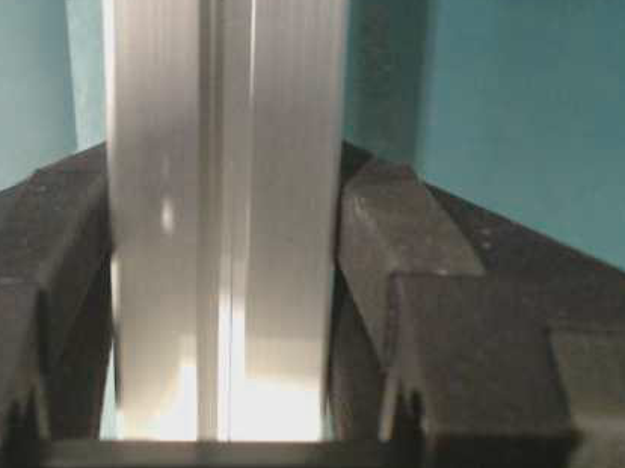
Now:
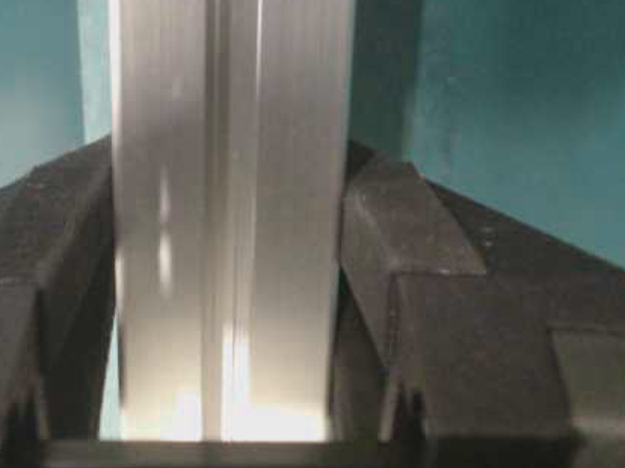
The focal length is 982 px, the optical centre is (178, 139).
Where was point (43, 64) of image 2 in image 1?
[38, 61]
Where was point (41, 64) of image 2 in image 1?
[37, 61]
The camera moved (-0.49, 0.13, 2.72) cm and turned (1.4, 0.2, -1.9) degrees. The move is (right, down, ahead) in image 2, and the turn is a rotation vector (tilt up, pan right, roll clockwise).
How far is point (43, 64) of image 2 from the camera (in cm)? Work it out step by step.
Match in image 1: (38, 61)
Lens distortion: small
Without the rotation = (38, 61) rotated by (-1.4, -0.2, 1.9) degrees = (37, 80)
Parallax in y = 80 - 64 = 16 px
Pixels from centre = 80 - 139 = -59 px
Depth = (focal length × move down - pixels from centre × move ahead) / parallax = (982 × 0.13 - (-59) × 2.72) / 16 = (127.66 - (-160.48)) / 16 = 288.14 / 16 = 18.0 cm
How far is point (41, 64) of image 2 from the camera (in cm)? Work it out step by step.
Match in image 1: (37, 61)
Lens distortion: small
Without the rotation = (37, 61) rotated by (-1.4, -0.2, 1.9) degrees = (36, 80)
Parallax in y = 80 - 64 = 16 px
Pixels from centre = 80 - 139 = -59 px
Depth = (focal length × move down - pixels from centre × move ahead) / parallax = (982 × 0.13 - (-59) × 2.72) / 16 = (127.66 - (-160.48)) / 16 = 288.14 / 16 = 18.0 cm
